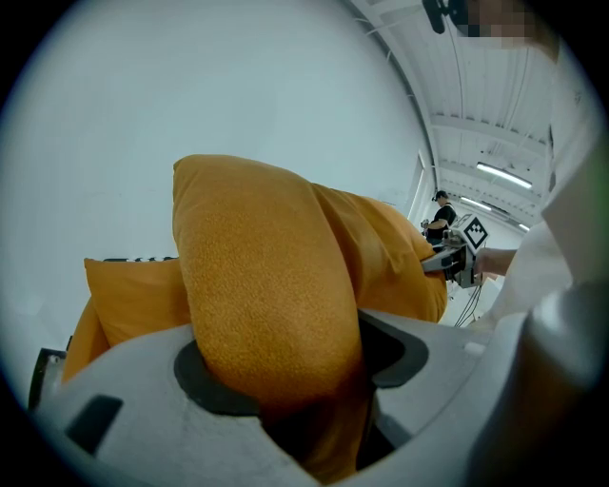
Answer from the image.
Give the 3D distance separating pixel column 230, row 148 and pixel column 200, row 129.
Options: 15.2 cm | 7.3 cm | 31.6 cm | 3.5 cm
15.2 cm
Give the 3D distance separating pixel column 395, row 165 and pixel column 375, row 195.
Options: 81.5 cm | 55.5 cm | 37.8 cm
55.5 cm
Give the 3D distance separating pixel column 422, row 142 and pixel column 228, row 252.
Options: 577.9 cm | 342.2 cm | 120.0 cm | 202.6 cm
342.2 cm
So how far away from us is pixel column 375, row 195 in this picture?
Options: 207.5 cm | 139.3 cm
139.3 cm
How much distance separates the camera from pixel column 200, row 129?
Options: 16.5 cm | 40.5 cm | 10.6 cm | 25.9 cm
40.5 cm
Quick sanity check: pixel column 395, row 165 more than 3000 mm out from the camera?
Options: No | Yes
No
